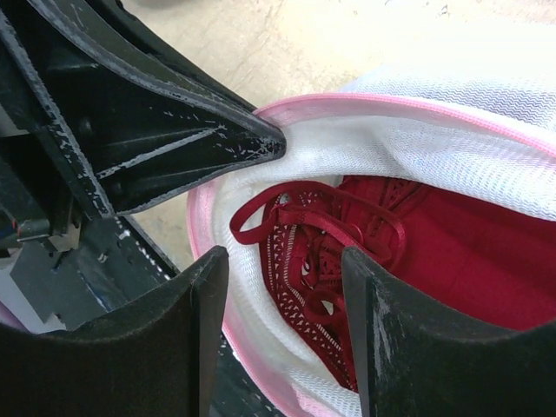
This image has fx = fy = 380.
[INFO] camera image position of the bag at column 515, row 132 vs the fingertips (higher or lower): higher
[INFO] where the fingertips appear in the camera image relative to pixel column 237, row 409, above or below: above
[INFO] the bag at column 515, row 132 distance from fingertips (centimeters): 9.0
